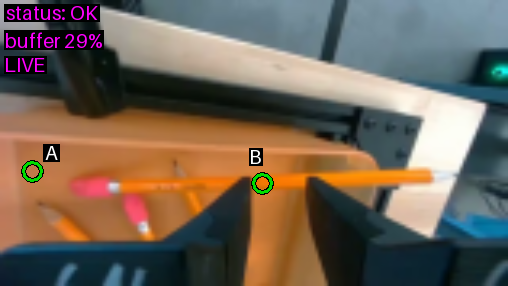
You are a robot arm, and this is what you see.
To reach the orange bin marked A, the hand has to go left.
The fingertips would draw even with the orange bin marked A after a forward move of 3 cm.
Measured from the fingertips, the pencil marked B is 2 cm away.
